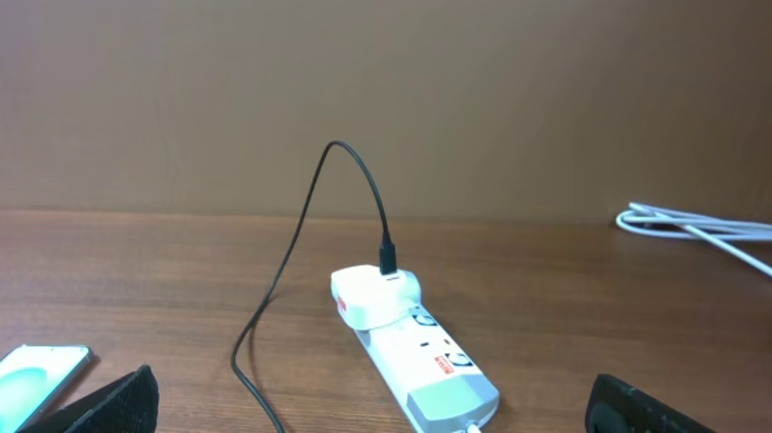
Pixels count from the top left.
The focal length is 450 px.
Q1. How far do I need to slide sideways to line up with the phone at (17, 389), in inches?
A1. Left 10.8 in.

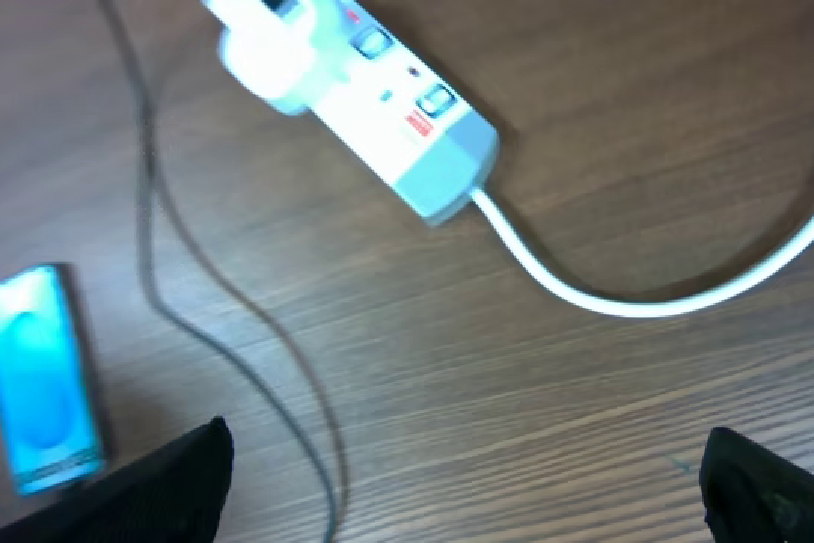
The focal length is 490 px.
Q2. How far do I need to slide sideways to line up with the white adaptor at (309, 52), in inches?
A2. Left 3.4 in.

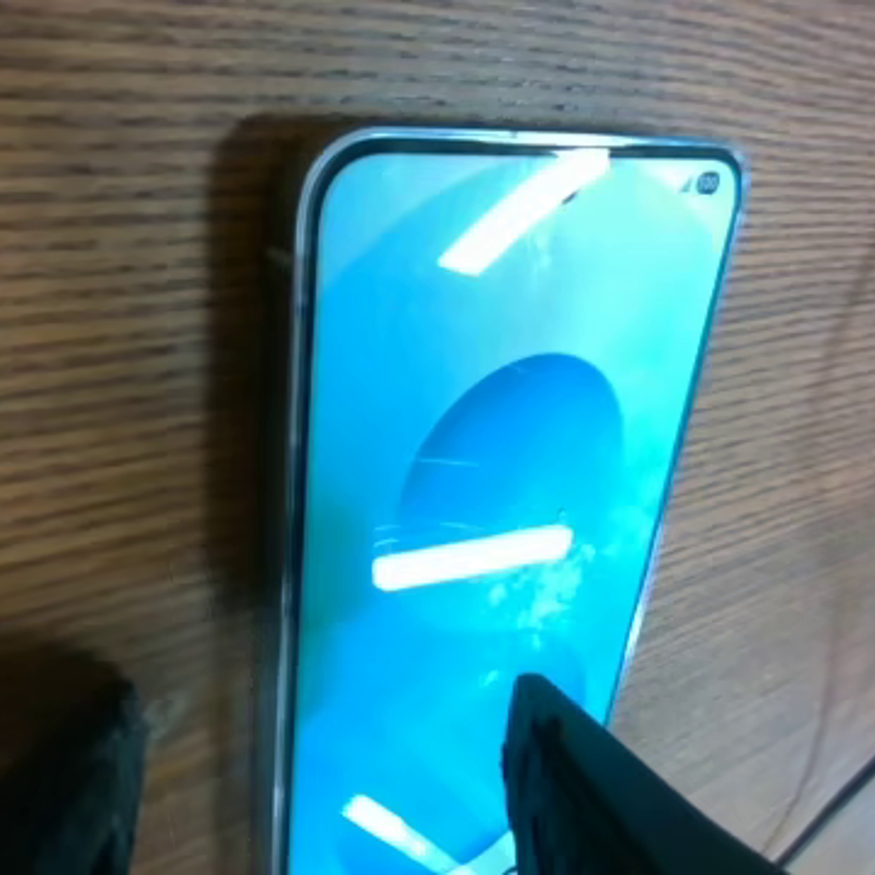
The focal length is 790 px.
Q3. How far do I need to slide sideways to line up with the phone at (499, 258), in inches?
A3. Right 0.8 in.

